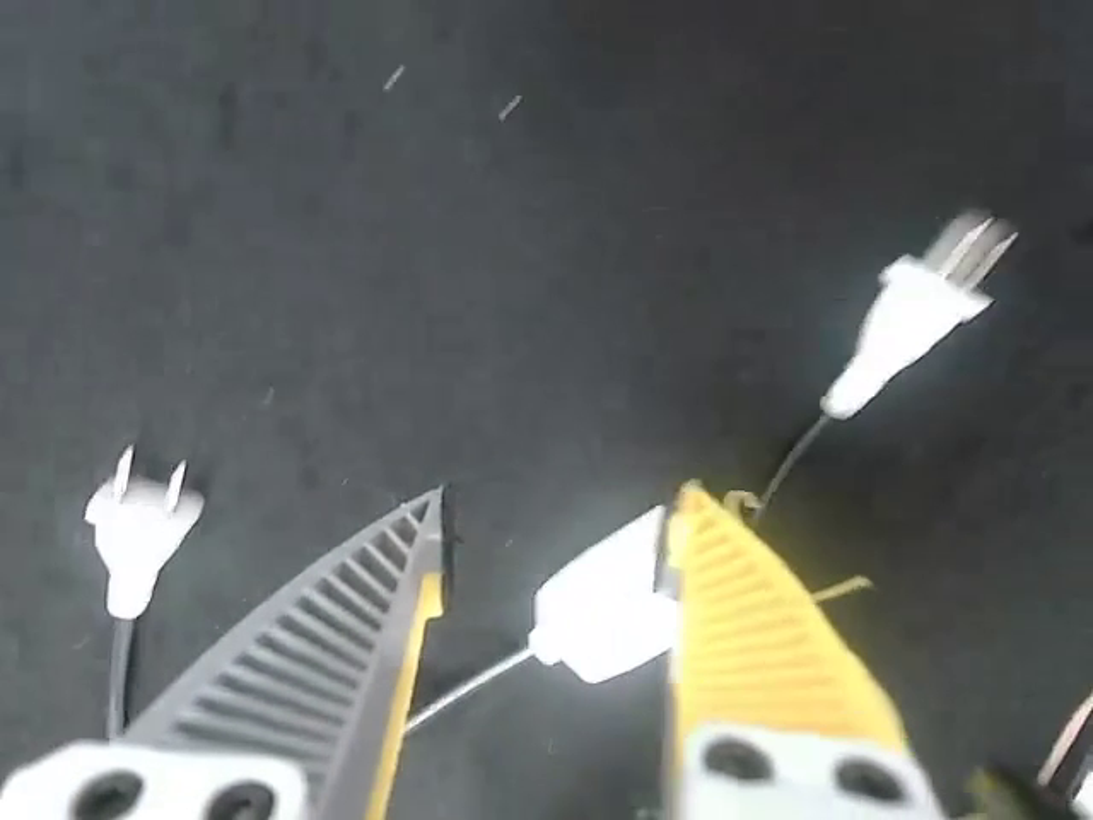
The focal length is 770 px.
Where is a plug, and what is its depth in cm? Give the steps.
Position in the image: (142, 520)
Opposite edges: (89, 504), (171, 552)
Size in pixels = √((171 - 89)² + (552 - 504)²) = 95 px
Physical size ≈ 2.4 cm
Depth = focal length · physical size / size in pixels = 770 · 2.4 / 95 = 19.5 cm
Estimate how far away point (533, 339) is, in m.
0.19
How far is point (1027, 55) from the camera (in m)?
0.17
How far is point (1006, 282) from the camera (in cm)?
18.8
